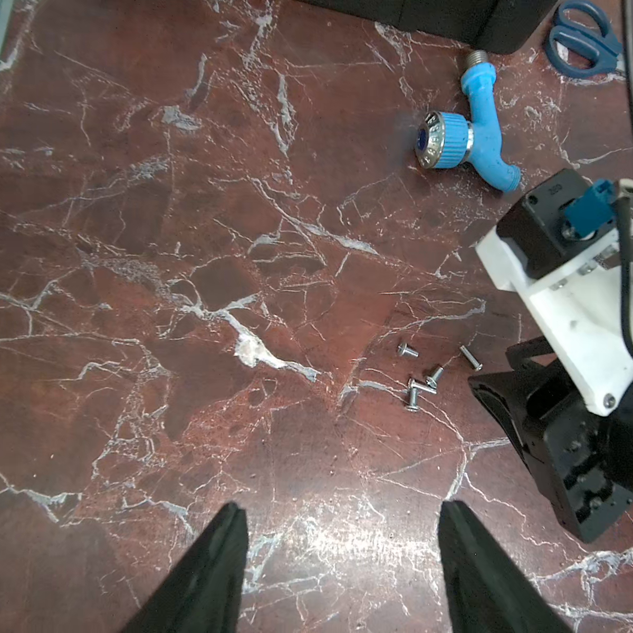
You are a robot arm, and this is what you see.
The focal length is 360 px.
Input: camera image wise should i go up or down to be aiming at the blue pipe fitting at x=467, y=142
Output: up
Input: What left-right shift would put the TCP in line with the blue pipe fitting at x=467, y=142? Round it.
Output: right by 0.10 m
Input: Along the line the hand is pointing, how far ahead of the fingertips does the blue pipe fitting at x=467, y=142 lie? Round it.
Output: about 0.24 m
